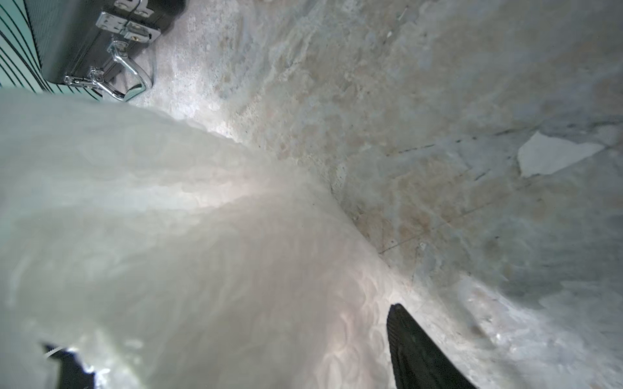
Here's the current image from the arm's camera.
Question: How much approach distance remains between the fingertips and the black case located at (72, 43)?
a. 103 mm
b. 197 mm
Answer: b

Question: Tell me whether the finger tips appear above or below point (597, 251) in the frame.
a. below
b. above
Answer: a

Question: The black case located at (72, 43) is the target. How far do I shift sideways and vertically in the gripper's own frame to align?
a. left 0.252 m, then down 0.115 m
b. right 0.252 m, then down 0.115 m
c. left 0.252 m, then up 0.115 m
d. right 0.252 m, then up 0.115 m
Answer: c

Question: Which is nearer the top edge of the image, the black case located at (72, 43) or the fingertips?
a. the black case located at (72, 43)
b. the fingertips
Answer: a

